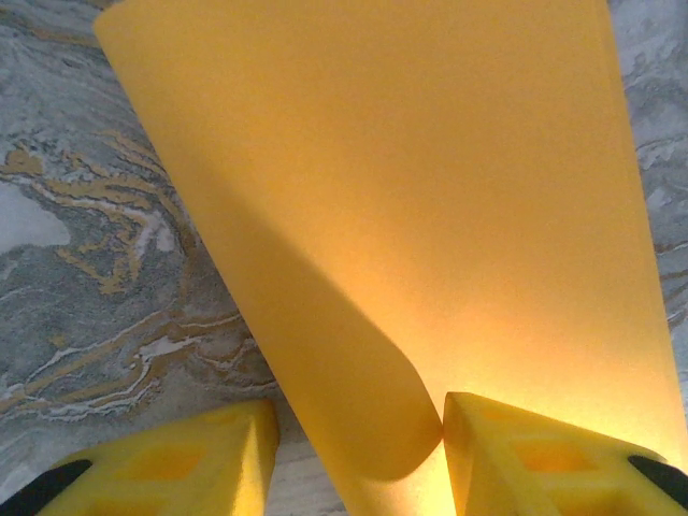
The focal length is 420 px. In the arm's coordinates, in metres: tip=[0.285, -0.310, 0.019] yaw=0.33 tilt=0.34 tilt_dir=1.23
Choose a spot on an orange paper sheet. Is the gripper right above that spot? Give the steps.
Orange paper sheet: pixel (404, 176)
Where the gripper would land: (355, 417)
Offset right in the image ≈ 0.011 m
Offset up in the image ≈ 0.052 m
Image right, in the arm's axes = (cos(yaw), sin(yaw)) = (cos(0.33), sin(0.33)) = (0.946, 0.324)
Image up, in the arm's axes = (-sin(yaw), cos(yaw)) = (-0.324, 0.946)
Move = offset right × image right + offset up × image up = 0.011 × (0.946, 0.324) + 0.052 × (-0.324, 0.946) = (-0.006, 0.053) m
Target = tip + move = (0.285, -0.310) + (-0.006, 0.053) = (0.279, -0.257) m
Length of the move = √((-0.006)² + 0.053²) = 0.053 m
Lined up (within 0.02 m)? 0.053 ≥ 0.02, so no
